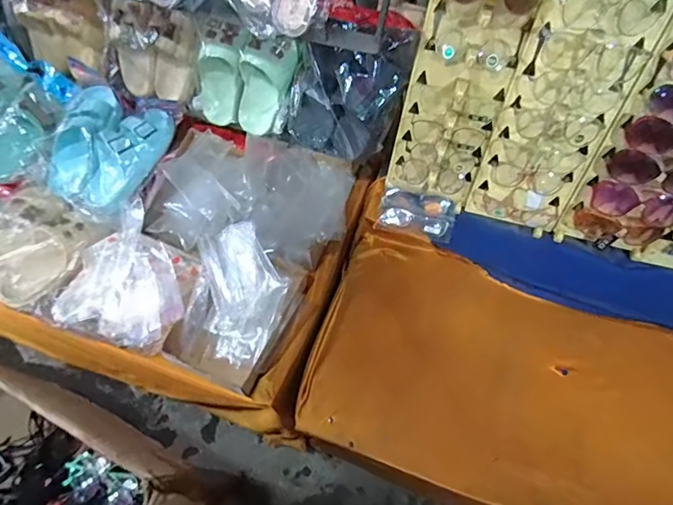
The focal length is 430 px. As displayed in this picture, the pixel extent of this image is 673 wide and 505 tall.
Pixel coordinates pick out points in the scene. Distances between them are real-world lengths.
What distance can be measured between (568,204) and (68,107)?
3.284 feet

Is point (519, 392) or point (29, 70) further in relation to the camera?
point (29, 70)

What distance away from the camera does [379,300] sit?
0.846m

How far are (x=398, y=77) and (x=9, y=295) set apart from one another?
31.04 inches

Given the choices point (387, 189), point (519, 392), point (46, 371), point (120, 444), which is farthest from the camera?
point (46, 371)

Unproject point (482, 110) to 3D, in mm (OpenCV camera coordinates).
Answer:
(249, -242, 737)

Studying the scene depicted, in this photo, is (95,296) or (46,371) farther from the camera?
(46,371)

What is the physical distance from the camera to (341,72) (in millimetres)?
737

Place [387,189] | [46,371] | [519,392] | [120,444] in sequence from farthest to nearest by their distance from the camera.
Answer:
[46,371] > [387,189] > [519,392] > [120,444]

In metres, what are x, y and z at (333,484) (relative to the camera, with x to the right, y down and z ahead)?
(-0.009, 0.687, 1.281)

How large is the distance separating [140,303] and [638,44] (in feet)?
2.863

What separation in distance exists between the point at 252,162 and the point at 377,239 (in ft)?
0.963

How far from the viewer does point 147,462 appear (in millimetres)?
647

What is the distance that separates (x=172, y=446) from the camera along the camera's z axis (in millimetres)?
1332

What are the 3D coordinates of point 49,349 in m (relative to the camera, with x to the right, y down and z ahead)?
(-0.867, 0.293, 1.307)

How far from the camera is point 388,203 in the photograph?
2.847 feet

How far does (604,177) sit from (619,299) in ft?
0.784

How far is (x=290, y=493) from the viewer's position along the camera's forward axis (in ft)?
4.176

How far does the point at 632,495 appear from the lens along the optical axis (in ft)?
2.316

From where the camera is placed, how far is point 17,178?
34.60 inches

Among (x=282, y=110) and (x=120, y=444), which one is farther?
(x=282, y=110)

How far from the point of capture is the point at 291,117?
32.40 inches

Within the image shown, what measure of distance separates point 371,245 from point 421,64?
35.5 centimetres
